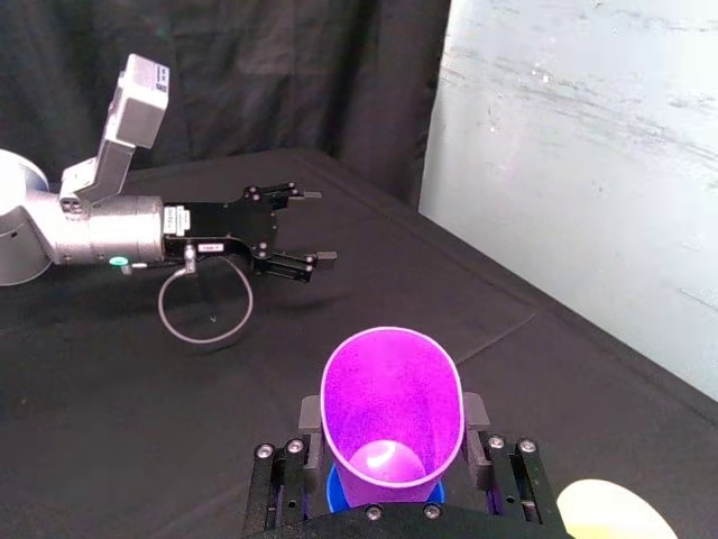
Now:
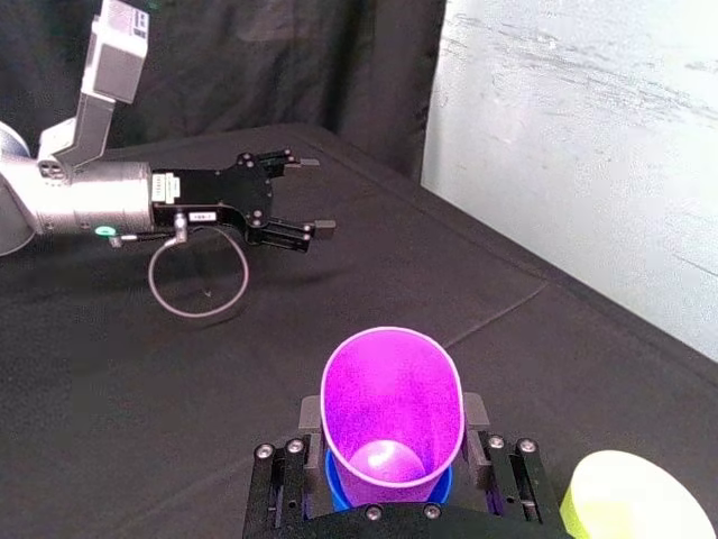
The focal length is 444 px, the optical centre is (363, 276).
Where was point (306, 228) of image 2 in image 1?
[309, 259]
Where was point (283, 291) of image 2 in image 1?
[285, 317]
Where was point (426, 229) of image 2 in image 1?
[423, 256]
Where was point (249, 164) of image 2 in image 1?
[255, 197]
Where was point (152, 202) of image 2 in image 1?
[163, 234]
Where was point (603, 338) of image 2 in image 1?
[591, 366]
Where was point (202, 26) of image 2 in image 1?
[210, 57]
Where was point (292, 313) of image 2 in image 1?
[293, 339]
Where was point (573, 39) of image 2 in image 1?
[565, 75]
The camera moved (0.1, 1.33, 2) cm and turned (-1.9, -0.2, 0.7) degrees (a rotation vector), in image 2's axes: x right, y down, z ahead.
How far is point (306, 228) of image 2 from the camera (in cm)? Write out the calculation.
In image 1: (309, 259)
Lens distortion: small
Corrected for the turn = (309, 259) rotated by (1.9, 0.2, -0.7) degrees = (310, 245)
Parallax in y = 245 − 228 = 17 px
Pixels from centre = 245 − 276 = -31 px
Depth = (focal length × move down − pixels from centre × move ahead) / parallax = (444 × 1.33 − (-31) × 2) / 17 = (590.52 − (-62)) / 17 = 652.52 / 17 = 38.4 cm
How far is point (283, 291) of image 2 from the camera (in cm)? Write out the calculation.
In image 1: (285, 317)
Lens distortion: small
Corrected for the turn = (285, 317) rotated by (1.9, 0.2, -0.7) degrees = (287, 303)
Parallax in y = 303 − 291 = 12 px
Pixels from centre = 303 − 276 = 27 px
Depth = (focal length × move down − pixels from centre × move ahead) / parallax = (444 × 1.33 − 27 × 2) / 12 = (590.52 − 54) / 12 = 536.52 / 12 = 44.7 cm
